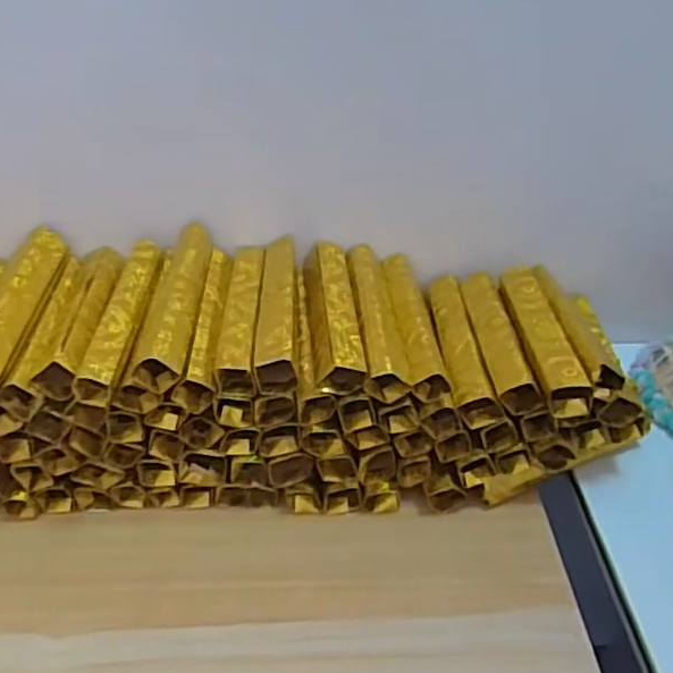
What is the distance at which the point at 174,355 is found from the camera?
0.378 metres

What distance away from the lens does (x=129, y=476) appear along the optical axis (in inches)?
16.71

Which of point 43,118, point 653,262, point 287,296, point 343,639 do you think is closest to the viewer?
point 343,639

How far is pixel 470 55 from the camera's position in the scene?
0.917 metres

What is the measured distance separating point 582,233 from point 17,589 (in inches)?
28.64

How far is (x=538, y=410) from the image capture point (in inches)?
16.17

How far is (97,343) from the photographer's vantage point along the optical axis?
38.5 centimetres

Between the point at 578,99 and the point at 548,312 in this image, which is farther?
the point at 578,99

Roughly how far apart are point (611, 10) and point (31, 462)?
75.7cm

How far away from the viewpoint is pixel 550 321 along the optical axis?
0.450 metres

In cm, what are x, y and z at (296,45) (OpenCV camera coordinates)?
(-5.7, -41.7, 100.9)

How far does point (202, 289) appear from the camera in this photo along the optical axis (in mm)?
438

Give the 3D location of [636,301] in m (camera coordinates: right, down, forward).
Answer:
(0.352, -0.041, 0.835)

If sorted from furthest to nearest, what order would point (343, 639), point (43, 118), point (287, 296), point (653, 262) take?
point (653, 262) > point (43, 118) > point (287, 296) > point (343, 639)

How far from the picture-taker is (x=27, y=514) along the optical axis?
431 millimetres

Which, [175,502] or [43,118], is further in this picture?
[43,118]

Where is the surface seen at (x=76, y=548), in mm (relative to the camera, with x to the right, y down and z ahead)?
(-151, 123, 416)

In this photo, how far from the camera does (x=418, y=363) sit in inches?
16.08

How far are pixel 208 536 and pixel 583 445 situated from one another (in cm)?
23.8

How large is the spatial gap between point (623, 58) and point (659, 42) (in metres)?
0.045

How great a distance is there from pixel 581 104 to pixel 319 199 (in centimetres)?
38.5

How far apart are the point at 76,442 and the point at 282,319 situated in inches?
5.44

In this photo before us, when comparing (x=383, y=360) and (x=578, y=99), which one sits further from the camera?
(x=578, y=99)
